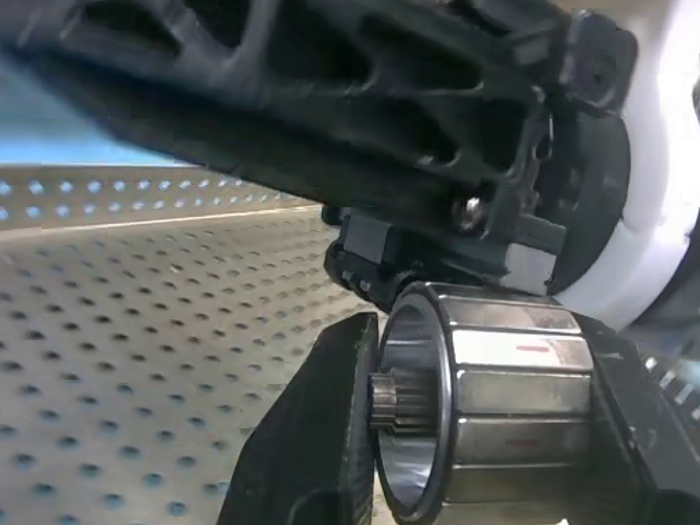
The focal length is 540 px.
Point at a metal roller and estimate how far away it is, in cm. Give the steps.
Pixel: (482, 383)
Endpoints: (373, 406), (589, 415)
Apparent span = sqrt((589 - 373)^2 + (415 - 406)^2) = 216 px
Actual span: about 2.8 cm
Depth = focal length * actual span / apparent span = 540 * 2.8 / 216 = 7.0 cm
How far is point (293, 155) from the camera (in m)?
0.066
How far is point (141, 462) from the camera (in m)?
0.203
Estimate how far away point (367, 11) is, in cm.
6.3
